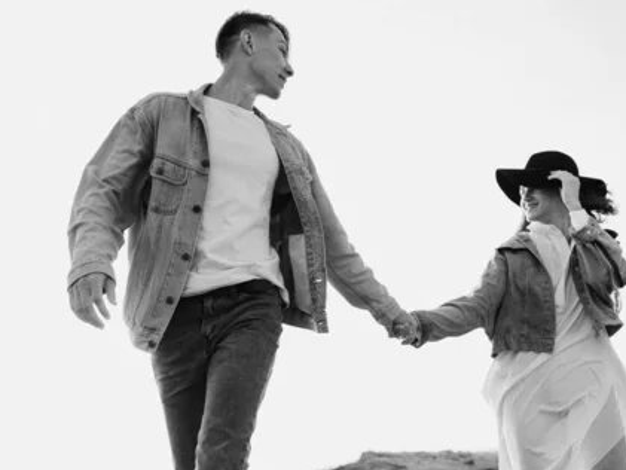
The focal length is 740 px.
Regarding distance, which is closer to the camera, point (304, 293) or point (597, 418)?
point (304, 293)

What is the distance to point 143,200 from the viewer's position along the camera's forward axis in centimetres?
314

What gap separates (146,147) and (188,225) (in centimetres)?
47

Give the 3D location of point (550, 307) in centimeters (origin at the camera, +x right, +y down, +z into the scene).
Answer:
(138, 42, 428)

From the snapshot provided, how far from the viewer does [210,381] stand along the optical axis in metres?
2.64

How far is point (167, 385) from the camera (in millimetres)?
2848

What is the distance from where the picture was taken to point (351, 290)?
12.8ft

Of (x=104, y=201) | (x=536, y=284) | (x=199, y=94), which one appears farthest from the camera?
(x=536, y=284)

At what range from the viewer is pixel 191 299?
2846 millimetres

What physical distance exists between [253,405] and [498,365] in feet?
7.21

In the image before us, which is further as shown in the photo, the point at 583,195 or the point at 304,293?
the point at 583,195

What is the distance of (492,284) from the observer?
4.51 meters

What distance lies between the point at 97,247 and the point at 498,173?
305 cm

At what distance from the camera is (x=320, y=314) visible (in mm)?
3238

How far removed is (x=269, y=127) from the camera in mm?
3505

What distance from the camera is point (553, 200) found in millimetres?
4745

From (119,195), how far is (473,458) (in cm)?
1787

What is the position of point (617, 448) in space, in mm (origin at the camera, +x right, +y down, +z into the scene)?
(1645, 1152, 3995)

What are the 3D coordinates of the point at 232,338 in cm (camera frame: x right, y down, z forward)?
(-30, 38, 270)

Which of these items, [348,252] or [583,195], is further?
[583,195]

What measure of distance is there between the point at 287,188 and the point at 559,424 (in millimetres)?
2061

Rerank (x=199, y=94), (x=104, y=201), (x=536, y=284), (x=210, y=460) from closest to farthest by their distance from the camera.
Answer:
(x=210, y=460)
(x=104, y=201)
(x=199, y=94)
(x=536, y=284)

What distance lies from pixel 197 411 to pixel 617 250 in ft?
9.17
